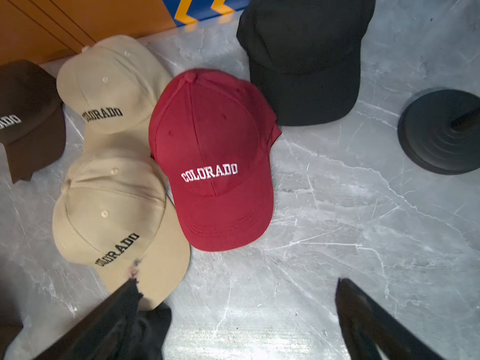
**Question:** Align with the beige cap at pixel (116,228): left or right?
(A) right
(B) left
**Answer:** (B) left

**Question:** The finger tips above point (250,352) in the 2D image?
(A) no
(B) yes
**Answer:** (B) yes

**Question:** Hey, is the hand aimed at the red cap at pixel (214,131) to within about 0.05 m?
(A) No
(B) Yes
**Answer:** (B) Yes

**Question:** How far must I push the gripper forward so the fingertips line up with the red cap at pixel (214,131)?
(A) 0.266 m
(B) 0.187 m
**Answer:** (B) 0.187 m

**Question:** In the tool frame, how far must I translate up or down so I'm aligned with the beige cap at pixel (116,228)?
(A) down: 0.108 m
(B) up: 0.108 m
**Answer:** (A) down: 0.108 m

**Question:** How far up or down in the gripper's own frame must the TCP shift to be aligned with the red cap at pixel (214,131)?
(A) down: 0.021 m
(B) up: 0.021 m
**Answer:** (B) up: 0.021 m

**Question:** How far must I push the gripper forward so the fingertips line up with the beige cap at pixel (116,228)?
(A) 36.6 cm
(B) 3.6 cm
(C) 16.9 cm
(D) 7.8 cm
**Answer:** (C) 16.9 cm

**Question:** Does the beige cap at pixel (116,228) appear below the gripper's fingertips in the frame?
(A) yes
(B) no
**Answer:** (B) no

